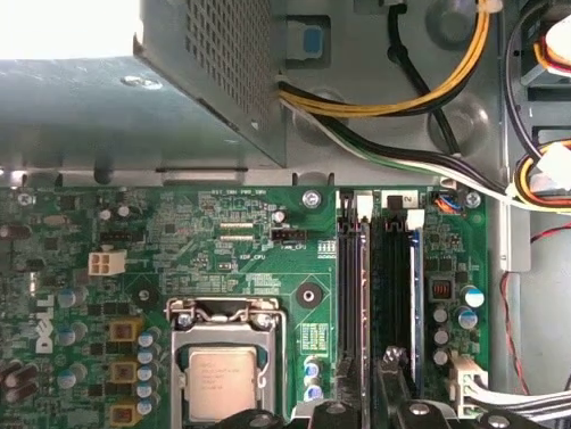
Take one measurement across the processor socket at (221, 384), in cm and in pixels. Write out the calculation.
Physical size: about 3.0 cm
Edge pixels: (187, 385), (256, 384)
Apparent size = sqrt((256 - 187)^2 + (385 - 384)^2) = 69 px
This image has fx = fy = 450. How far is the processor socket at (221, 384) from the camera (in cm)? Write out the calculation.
Depth = focal length * physical size / apparent size = 450 * 3.0 / 69 = 19.6 cm
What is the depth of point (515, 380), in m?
0.21
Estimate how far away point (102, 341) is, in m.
0.20
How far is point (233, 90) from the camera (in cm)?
11.8
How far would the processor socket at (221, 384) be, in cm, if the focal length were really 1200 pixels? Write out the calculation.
Depth = focal length * physical size / apparent size = 1200 * 3.0 / 69 = 52.2 cm
